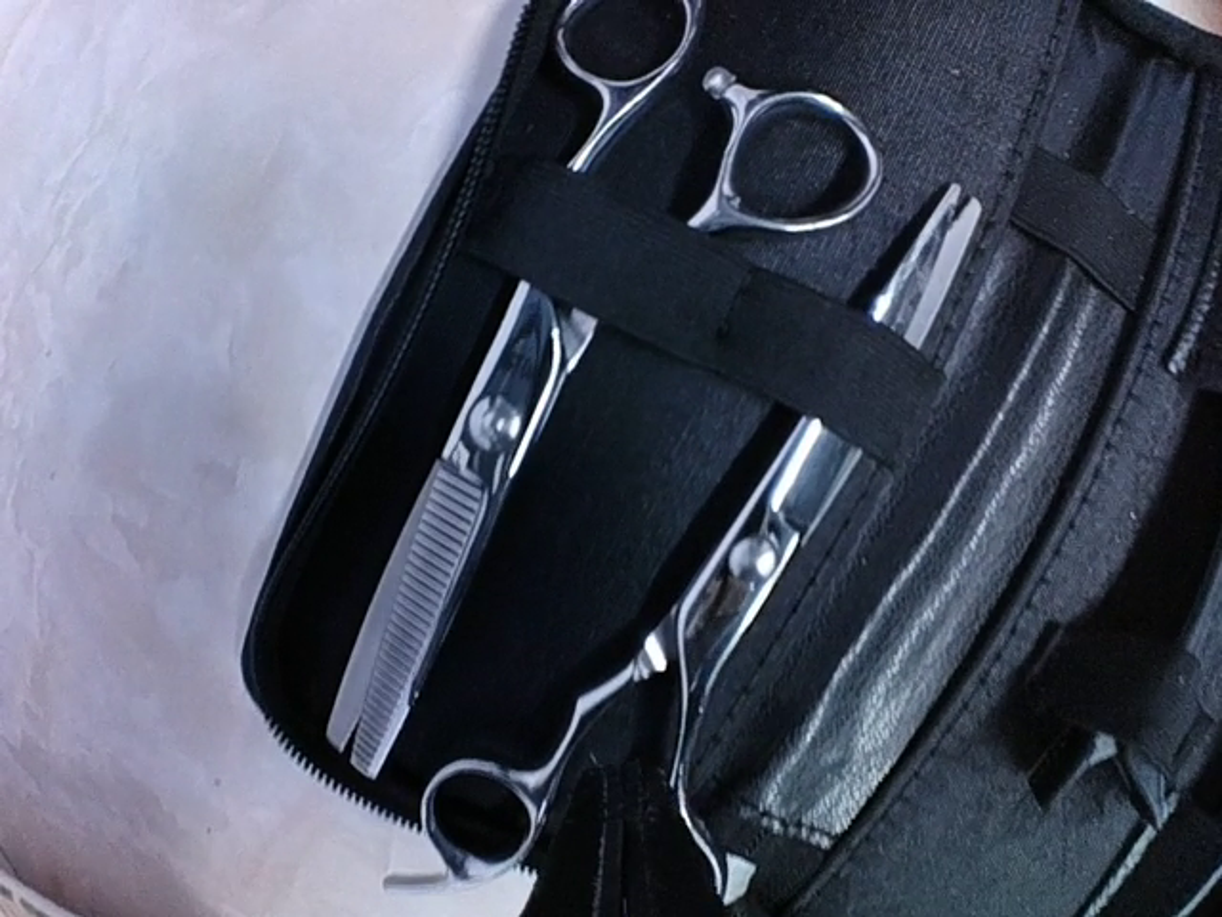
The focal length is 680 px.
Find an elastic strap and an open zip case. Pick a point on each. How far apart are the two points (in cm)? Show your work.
Elastic strap: at (705, 306), depth ≈ 10.0 cm
Open zip case: at (629, 488), depth ≈ 10.8 cm
Gap in the image plane ≈ 3.0 cm
Depth gap = 10.8 - 10.0 = 0.8 cm
Total distance = sqrt(gap in the image plane^2 + depth gap^2) = sqrt(3.0^2 + 0.8^2) = 3.1 cm
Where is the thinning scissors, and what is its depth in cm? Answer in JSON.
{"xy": [470, 553], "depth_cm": 10.5}
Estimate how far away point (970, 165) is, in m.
0.099
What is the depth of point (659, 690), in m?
0.109
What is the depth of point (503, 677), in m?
0.111
